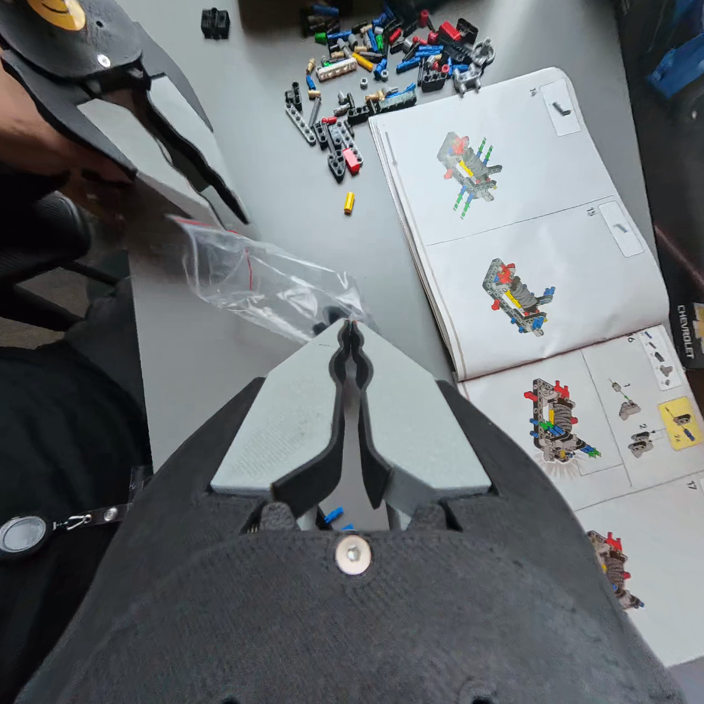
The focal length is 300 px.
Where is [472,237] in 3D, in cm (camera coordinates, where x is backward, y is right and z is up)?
(-27.0, 11.0, 10.5)

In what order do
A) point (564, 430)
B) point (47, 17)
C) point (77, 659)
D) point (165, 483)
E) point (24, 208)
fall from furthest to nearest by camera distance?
point (24, 208)
point (564, 430)
point (47, 17)
point (165, 483)
point (77, 659)

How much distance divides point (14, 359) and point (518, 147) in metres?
0.562

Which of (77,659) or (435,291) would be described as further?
(435,291)

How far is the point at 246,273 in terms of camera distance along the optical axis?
0.578 feet

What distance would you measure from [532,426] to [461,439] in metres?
0.224

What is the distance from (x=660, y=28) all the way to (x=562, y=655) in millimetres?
454

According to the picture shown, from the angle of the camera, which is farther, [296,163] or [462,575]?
[296,163]

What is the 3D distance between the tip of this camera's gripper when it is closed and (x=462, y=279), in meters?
0.156

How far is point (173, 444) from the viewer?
0.258 m

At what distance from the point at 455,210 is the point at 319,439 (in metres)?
0.272

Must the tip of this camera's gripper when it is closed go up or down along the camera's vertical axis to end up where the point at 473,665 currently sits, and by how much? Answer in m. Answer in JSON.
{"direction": "down", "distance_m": 0.055}

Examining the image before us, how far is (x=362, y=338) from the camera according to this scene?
12.0cm

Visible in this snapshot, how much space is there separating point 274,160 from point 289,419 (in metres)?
0.292

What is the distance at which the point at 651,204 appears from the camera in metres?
0.275

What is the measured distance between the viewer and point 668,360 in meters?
0.257

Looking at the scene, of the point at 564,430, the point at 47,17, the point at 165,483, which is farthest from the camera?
the point at 564,430

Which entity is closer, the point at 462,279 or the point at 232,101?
the point at 462,279

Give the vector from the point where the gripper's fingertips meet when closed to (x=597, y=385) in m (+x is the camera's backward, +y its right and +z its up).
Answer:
(-0.104, 0.213, -0.043)

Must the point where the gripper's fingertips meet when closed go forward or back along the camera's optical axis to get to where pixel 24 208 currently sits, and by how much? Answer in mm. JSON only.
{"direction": "forward", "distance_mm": 124}

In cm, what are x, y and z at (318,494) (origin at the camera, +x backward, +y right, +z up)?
(-7.3, -0.8, -3.5)

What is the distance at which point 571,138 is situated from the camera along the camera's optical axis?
11.07 inches

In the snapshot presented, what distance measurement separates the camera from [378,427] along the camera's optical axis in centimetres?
7.9

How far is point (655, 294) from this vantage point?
252mm

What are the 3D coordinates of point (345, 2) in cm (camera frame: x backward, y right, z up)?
(-28.9, -0.6, 34.3)

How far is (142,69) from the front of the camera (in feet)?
0.656

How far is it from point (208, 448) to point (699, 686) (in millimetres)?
432
